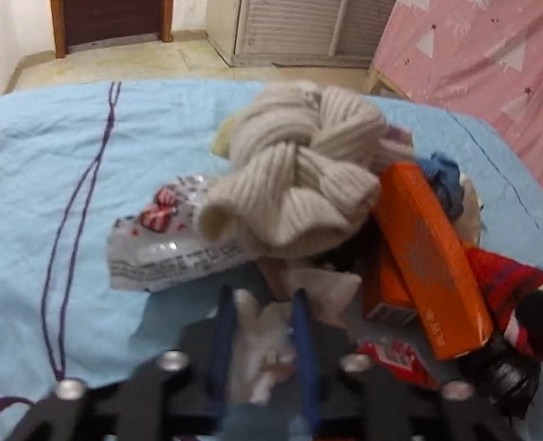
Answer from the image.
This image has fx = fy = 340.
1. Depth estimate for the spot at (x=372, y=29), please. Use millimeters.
Around 2204 mm.
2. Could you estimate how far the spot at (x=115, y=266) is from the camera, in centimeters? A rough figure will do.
Its depth is about 12 cm.
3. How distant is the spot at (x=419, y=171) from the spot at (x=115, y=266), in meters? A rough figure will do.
The distance is about 0.14 m.
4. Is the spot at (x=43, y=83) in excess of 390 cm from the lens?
no
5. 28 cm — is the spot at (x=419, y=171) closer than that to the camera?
yes
